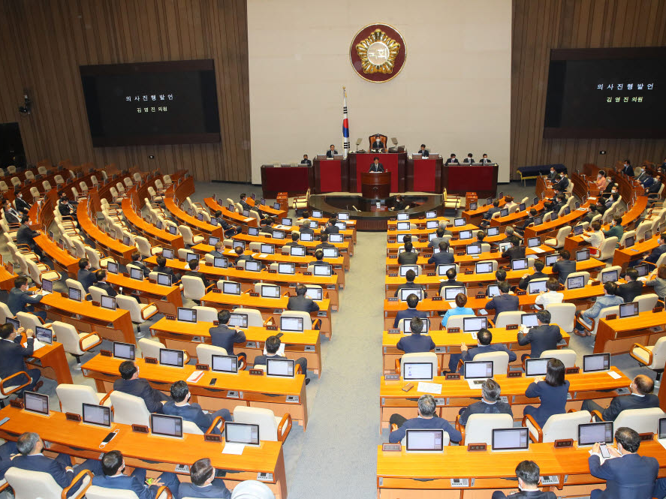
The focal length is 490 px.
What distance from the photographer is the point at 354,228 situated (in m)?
14.1

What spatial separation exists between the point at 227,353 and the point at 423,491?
10.7ft

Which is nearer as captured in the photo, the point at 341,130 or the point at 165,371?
the point at 165,371

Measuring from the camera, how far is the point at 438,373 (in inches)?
257

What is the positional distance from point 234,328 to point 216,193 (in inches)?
587

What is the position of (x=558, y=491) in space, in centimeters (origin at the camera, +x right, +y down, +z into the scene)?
(233, 250, 509)

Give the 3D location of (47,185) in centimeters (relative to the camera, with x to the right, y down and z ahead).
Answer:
(-1123, -251, 1956)

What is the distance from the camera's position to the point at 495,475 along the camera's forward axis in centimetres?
463

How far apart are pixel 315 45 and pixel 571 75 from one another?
10256 millimetres

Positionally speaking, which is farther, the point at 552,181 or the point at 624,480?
the point at 552,181

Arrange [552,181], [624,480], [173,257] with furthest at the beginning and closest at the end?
[552,181]
[173,257]
[624,480]

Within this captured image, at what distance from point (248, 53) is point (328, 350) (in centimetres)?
1648

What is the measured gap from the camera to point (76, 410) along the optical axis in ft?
19.9

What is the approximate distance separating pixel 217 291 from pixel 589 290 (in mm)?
6772

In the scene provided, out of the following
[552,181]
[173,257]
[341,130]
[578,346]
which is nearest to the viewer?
[578,346]

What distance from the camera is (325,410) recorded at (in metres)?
7.01

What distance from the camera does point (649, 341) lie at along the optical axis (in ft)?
25.1

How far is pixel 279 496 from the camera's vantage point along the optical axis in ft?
17.5

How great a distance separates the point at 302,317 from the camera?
307 inches

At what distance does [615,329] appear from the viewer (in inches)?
287

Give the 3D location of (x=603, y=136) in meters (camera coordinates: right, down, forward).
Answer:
(10.83, -4.54, 19.75)

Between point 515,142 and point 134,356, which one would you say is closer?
point 134,356

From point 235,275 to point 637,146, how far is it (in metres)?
18.6
